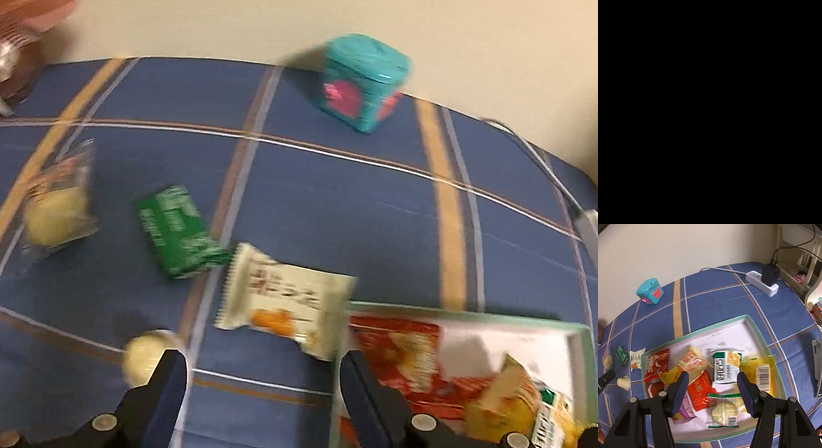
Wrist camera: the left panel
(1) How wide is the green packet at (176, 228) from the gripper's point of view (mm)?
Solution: 45 mm
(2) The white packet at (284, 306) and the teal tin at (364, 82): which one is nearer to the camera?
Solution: The white packet
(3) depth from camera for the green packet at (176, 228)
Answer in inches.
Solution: 9.6 in
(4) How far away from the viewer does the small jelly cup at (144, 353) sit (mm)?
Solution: 195 mm
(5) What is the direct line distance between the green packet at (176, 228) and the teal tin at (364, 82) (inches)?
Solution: 8.9 in
